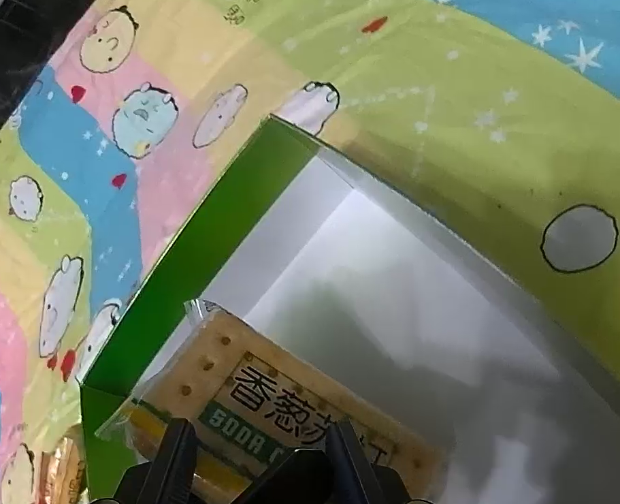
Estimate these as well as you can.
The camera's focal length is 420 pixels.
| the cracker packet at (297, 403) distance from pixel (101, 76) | 573 mm |
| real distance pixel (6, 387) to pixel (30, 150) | 425 mm |
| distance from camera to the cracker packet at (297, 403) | 134 mm |
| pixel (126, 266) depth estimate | 428 mm |
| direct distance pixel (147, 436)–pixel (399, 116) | 226 mm |
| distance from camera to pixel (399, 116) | 253 mm |
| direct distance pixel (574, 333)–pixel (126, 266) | 437 mm |
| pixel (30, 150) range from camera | 551 mm |
